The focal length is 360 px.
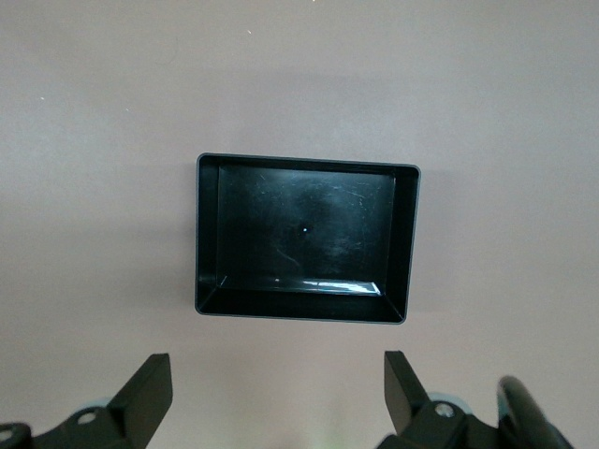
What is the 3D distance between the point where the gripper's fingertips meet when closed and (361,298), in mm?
486

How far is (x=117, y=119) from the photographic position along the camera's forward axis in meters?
0.611

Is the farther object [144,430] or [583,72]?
[583,72]

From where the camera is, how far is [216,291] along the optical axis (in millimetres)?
631

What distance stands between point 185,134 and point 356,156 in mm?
293

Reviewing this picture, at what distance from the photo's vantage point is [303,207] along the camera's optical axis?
63.1cm

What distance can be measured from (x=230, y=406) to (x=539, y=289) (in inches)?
24.06

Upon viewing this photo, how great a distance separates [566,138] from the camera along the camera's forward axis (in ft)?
2.005

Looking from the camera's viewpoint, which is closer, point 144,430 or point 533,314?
point 144,430

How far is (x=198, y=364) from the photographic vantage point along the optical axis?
674mm

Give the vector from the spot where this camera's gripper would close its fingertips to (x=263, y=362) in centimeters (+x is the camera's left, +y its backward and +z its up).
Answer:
(6.1, -51.0, -19.5)

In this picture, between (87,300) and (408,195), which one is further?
(87,300)

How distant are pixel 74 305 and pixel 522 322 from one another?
822 mm

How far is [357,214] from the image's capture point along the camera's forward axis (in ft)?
2.074

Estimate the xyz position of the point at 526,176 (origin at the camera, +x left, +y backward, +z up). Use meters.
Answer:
(-0.388, -0.621, 0.086)

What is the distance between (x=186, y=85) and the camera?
603 mm

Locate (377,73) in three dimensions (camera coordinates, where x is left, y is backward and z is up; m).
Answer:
(-0.126, -0.598, 0.253)

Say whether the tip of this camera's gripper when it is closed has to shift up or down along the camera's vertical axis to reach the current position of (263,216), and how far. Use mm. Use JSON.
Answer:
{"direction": "up", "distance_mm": 76}

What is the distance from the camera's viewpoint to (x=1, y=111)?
1.997 feet

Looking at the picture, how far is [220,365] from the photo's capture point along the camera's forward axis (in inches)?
26.54

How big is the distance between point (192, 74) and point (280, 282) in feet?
1.268

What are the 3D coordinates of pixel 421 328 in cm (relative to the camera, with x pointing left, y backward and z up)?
(-22.0, -66.2, -18.9)

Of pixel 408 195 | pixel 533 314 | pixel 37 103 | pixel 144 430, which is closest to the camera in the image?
pixel 144 430

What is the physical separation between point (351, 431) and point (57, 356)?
1.881 ft

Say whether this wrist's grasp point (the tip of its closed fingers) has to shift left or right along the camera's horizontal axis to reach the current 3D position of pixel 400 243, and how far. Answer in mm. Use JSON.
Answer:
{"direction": "right", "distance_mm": 171}

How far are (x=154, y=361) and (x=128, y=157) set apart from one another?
563 millimetres

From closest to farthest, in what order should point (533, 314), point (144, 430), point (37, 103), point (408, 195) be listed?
1. point (144, 430)
2. point (408, 195)
3. point (37, 103)
4. point (533, 314)
